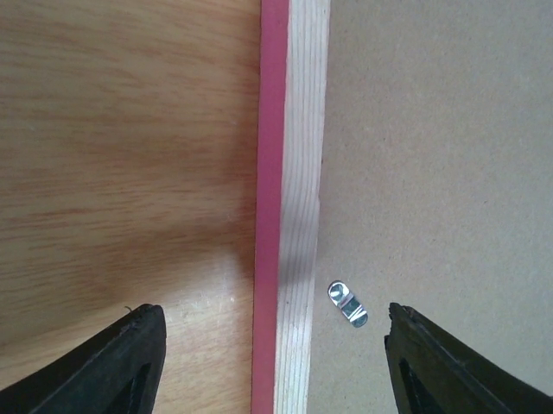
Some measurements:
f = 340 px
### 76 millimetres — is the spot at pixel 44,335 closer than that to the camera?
no

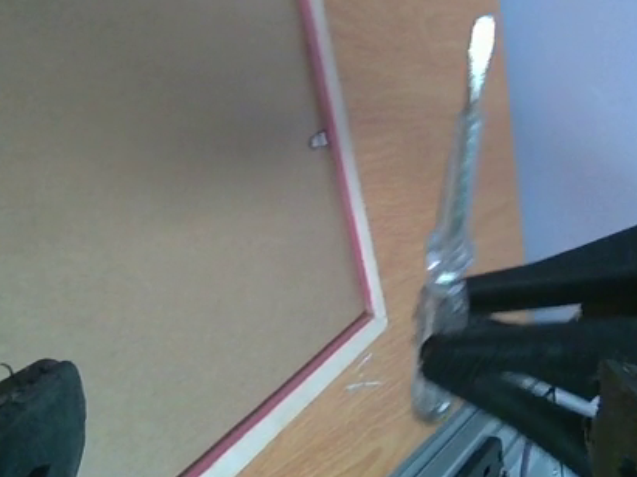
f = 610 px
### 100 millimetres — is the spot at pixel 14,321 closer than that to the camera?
no

